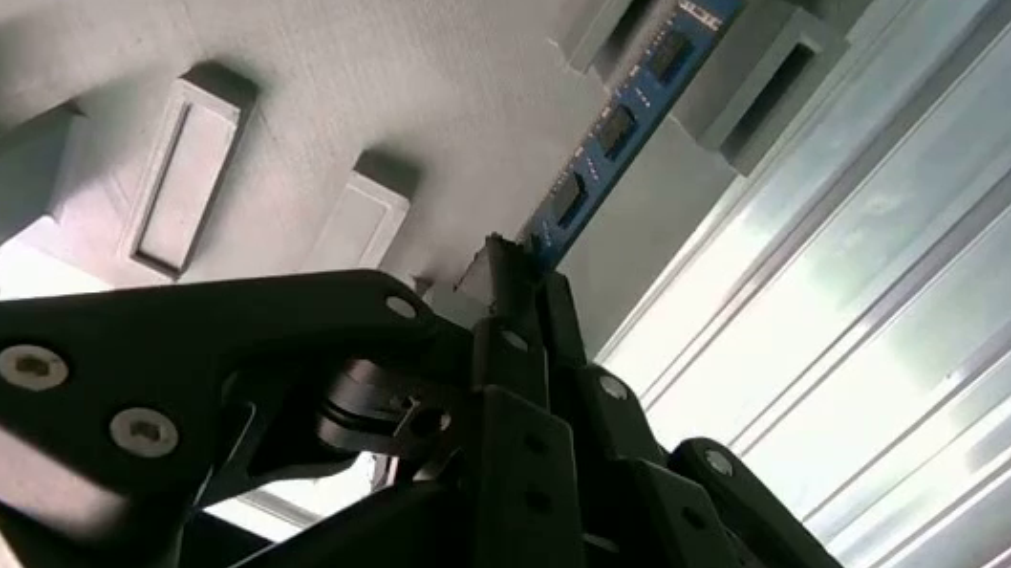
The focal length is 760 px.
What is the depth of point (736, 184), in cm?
20.8
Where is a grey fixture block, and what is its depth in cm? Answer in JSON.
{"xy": [209, 106], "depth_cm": 18.4}
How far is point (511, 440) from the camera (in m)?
0.094
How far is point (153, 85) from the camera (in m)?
0.193
